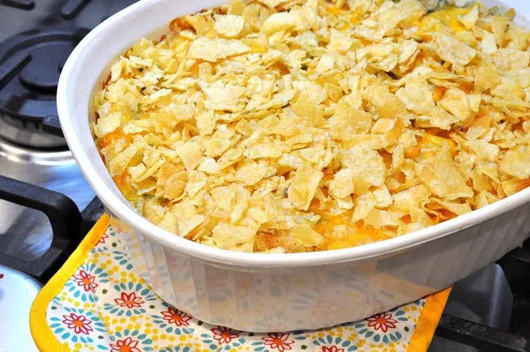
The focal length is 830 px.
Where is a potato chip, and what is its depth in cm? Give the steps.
Location: (215, 49)
Opposite edges: (187, 50), (249, 47)
Apparent span = √((249 - 187)² + (50 - 47)²) = 62 px
Real span ≈ 3.5 cm
Depth = focal length · real span / apparent span = 830 · 3.5 / 62 = 46.9 cm
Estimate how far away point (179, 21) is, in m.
0.489
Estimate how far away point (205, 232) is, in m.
0.393
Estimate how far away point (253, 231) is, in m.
0.386
